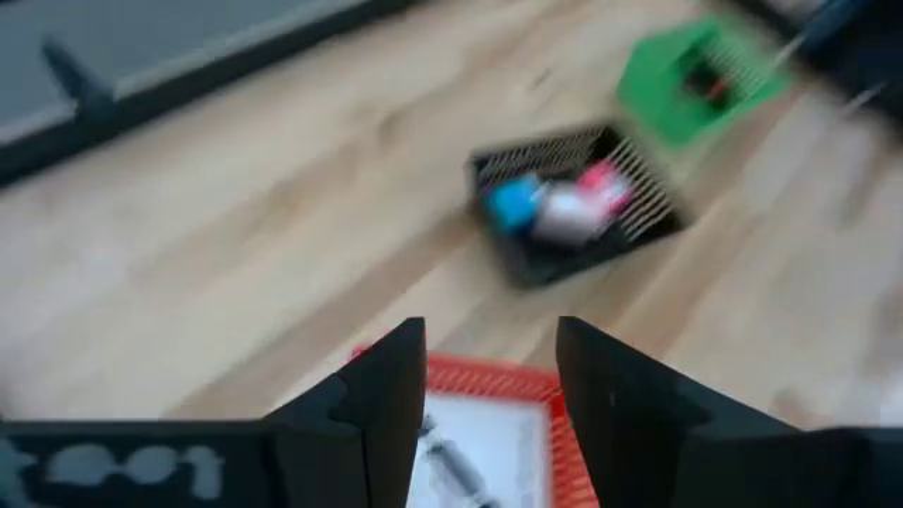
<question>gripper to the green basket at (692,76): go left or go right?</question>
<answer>I'm going with right.</answer>
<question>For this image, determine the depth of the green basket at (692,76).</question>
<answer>Somewhere near 445 mm.</answer>
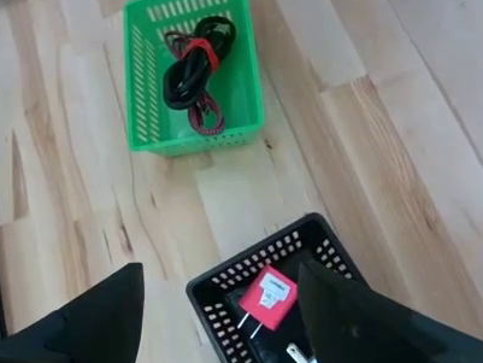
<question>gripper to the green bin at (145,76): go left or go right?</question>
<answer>I'm going with left.</answer>
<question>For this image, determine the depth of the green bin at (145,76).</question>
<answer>Somewhere near 372 mm.</answer>
